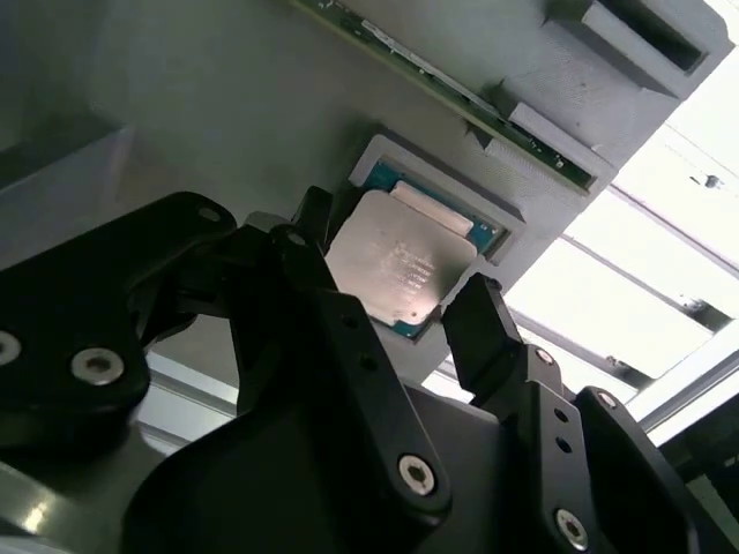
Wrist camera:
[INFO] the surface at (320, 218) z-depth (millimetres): 128
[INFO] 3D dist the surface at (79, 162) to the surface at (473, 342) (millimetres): 124
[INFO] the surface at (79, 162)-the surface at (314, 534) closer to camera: surface at (314, 534)
